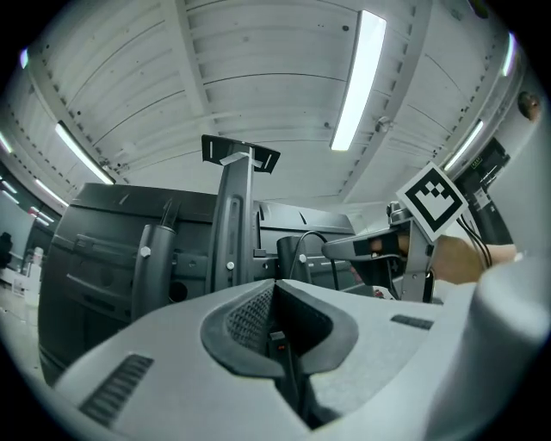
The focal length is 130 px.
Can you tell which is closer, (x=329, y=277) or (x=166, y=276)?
(x=166, y=276)

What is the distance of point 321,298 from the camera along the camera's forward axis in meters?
0.071

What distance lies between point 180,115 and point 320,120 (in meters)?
1.555

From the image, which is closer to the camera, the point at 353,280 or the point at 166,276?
the point at 166,276

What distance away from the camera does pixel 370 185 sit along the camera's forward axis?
217.4cm

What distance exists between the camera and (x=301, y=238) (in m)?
0.218

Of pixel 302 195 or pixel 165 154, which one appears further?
pixel 302 195

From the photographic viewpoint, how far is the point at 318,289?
8.5 cm

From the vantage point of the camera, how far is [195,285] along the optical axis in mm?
172

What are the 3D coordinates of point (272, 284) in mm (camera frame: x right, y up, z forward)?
(0, -53, 98)

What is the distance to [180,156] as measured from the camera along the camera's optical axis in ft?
4.648

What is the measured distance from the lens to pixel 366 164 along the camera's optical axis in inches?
66.20

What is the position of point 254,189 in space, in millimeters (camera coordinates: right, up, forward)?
(-319, 532, 2274)

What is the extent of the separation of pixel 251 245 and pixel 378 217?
412.3 cm

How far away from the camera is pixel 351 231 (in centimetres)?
54.9

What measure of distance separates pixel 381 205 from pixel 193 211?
4.018 m

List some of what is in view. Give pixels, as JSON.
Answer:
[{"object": "cable", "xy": [291, 366]}]

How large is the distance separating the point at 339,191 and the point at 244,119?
224.2cm
